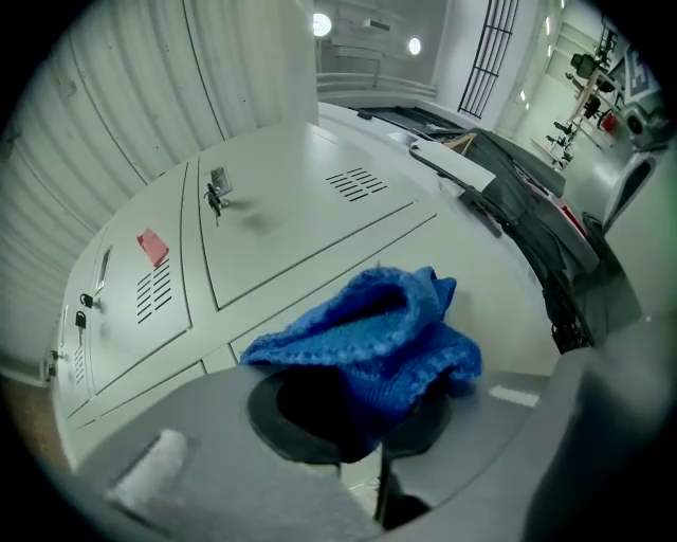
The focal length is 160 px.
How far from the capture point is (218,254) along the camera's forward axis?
0.452 ft

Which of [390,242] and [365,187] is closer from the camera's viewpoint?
[390,242]

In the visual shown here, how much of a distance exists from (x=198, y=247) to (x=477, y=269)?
309 mm

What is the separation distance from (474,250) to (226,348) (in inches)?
10.51

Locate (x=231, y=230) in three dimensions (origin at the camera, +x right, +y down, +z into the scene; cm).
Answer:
(-12.1, -4.1, 15.3)

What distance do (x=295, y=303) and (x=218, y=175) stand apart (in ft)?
0.864

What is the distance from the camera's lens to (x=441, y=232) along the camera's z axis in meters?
0.167

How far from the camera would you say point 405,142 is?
1.226 meters

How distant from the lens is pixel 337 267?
0.139 m

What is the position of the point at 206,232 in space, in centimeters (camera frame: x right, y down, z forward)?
(-15.5, -4.0, 15.0)

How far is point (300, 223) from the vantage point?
160 millimetres

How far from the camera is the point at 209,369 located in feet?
0.297

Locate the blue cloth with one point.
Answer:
(370, 333)

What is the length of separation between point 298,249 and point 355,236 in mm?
56

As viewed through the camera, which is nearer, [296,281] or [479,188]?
[296,281]

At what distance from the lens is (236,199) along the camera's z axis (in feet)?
0.578

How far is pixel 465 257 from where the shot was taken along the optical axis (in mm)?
153

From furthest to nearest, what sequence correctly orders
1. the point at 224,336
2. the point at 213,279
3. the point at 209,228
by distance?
1. the point at 209,228
2. the point at 213,279
3. the point at 224,336
